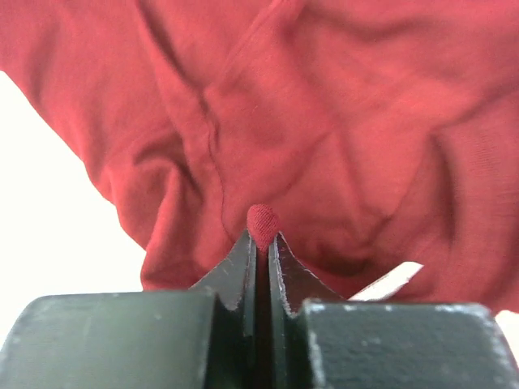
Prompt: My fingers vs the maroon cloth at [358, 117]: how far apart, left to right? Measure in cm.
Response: Right 4.8 cm

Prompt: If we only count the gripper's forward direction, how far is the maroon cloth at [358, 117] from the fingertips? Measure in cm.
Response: ~5.4 cm

